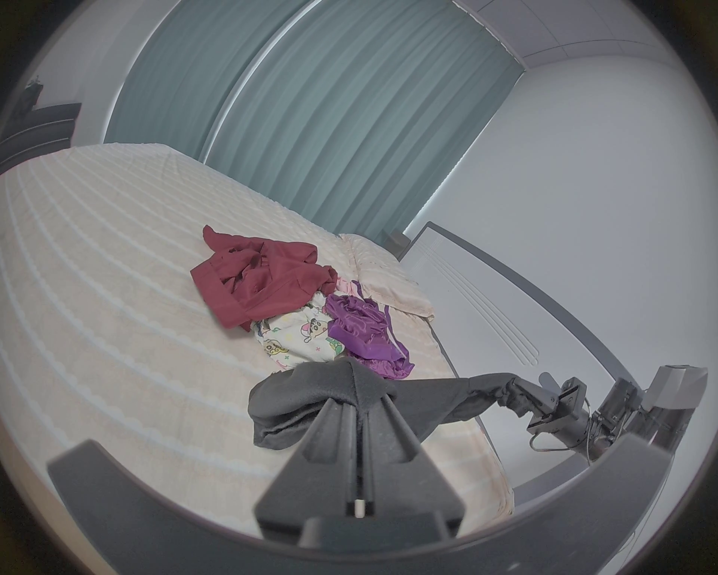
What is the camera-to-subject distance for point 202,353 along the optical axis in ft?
0.83

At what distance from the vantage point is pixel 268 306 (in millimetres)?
336

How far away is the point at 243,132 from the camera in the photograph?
1.10 metres

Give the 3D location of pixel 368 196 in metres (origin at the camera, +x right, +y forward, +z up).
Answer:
(0.086, 1.513, 0.748)

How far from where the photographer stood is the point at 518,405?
17.7 cm

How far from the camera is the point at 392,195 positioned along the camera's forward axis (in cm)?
152.1

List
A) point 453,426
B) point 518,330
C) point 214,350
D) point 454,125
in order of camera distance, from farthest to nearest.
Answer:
point 454,125 → point 518,330 → point 453,426 → point 214,350

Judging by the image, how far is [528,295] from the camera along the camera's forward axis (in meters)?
0.53

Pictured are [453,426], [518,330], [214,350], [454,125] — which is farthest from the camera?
[454,125]

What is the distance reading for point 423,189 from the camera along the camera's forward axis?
1509 millimetres

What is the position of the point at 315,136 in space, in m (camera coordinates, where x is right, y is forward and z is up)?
(-0.319, 1.199, 1.119)

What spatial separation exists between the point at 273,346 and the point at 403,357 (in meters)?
0.37

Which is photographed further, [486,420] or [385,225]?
[385,225]

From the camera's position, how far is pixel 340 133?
47.66 inches

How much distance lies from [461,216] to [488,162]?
19.34 inches

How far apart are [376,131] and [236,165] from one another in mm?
1116

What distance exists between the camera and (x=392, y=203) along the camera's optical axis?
1.56 m

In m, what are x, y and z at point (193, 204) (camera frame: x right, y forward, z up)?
(-0.608, 0.549, 0.305)

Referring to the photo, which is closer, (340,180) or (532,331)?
(532,331)

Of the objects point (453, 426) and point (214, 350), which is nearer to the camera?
point (214, 350)

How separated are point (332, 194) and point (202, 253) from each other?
124.0cm

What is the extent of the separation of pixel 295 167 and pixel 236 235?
1.06 metres

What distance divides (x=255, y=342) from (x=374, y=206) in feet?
4.90
